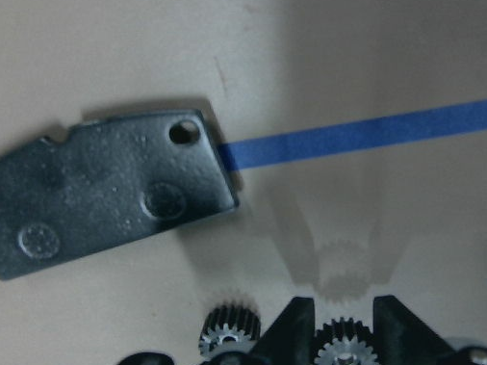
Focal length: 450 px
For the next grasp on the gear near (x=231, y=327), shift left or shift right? For the gear near (x=231, y=327), it's left.
